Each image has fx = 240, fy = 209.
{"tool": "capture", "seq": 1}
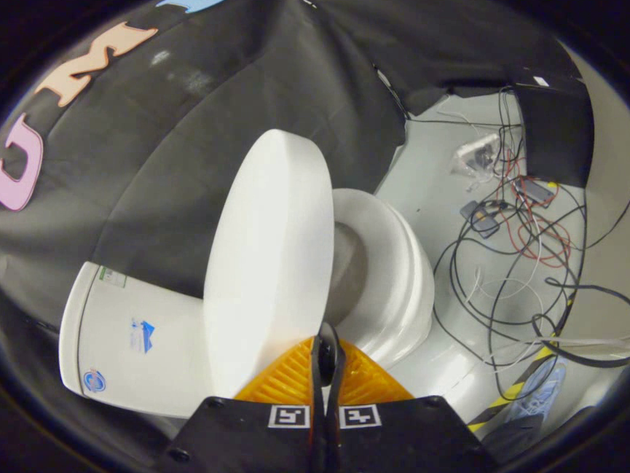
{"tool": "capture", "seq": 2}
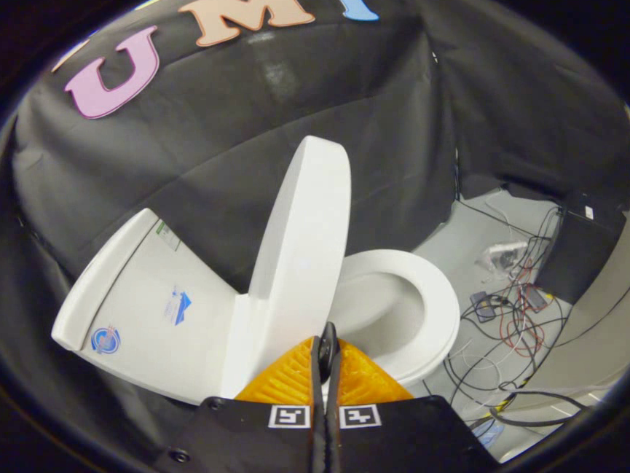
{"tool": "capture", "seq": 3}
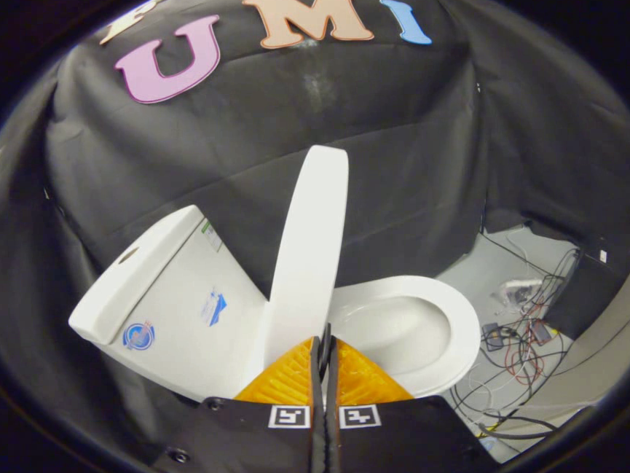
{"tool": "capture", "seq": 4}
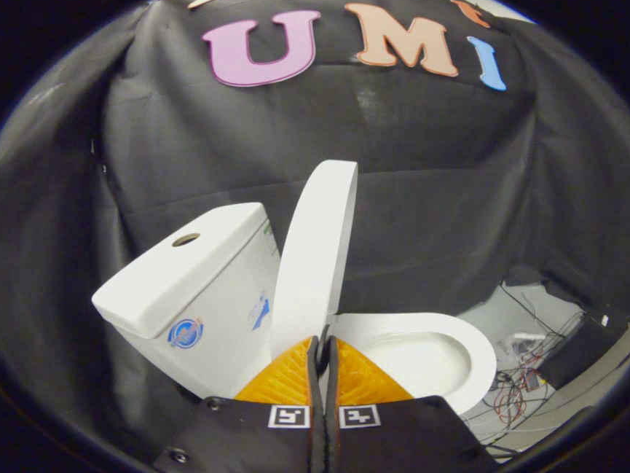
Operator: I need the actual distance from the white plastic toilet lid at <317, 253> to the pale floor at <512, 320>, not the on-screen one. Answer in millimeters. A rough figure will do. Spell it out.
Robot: One thousand one hundred sixty millimetres.
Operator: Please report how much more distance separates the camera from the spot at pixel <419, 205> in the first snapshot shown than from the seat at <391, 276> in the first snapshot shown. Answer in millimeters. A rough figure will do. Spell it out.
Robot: Four hundred fifty millimetres.
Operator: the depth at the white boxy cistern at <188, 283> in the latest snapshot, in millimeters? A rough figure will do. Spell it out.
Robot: Two hundred forty millimetres.
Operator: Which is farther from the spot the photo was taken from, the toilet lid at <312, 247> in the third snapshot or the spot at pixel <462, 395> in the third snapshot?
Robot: The spot at pixel <462, 395> in the third snapshot.
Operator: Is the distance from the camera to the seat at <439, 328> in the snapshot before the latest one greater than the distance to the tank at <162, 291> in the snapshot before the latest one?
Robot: Yes.
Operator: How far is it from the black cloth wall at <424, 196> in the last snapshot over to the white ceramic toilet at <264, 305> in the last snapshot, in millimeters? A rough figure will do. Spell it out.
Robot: Six hundred eleven millimetres.
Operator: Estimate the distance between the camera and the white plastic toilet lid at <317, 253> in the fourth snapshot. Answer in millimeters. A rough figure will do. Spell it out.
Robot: One hundred thirty-three millimetres.
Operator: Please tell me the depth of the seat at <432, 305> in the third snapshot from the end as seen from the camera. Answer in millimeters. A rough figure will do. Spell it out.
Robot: Three hundred forty millimetres.
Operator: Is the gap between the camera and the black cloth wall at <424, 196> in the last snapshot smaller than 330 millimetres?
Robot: No.
